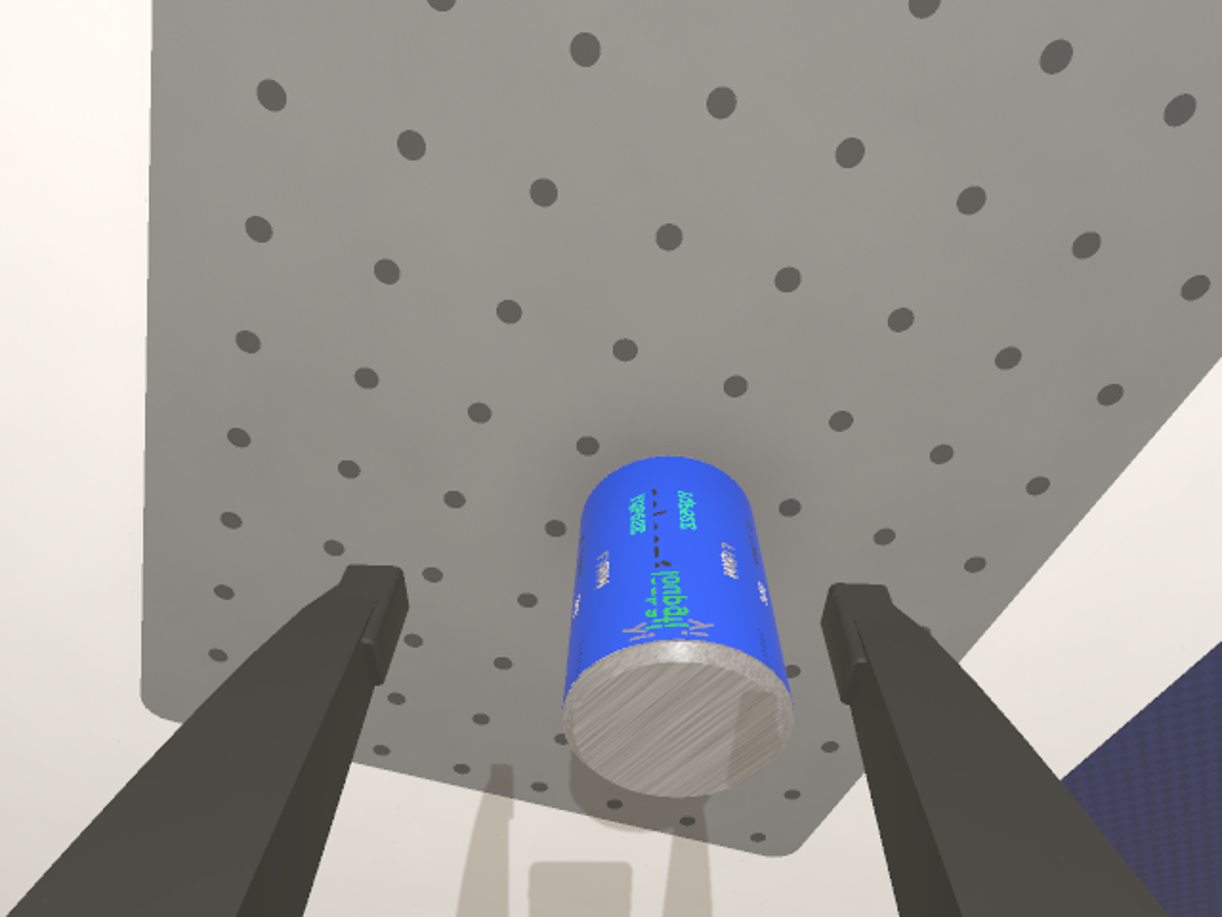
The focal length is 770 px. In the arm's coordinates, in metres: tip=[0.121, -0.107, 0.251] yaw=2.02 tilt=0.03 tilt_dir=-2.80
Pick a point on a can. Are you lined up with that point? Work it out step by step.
Can: pixel (673, 635)
Going straight down, the gripper lands at: (624, 293)
Gap right in the picture: about 0.018 m
Gap up in the picture: about -0.066 m
Picture right, in the arm's axes = (cos(yaw), sin(yaw)) = (cos(2.02), sin(2.02)) = (-0.434, 0.901)
Picture up, in the arm's axes = (-sin(yaw), cos(yaw)) = (-0.901, -0.434)
Move = gap right * picture right + gap up * picture up = 0.018 * (-0.434, 0.901) + (-0.066) * (-0.901, -0.434) = (0.052, 0.045) m
New position = tip + move = (0.121, -0.107) + (0.052, 0.045) = (0.173, -0.062) m
Distance to move = sqrt(0.052^2 + 0.045^2) = 0.069 m
Lined up (within 0.02 m)? 0.069 >= 0.02, so no
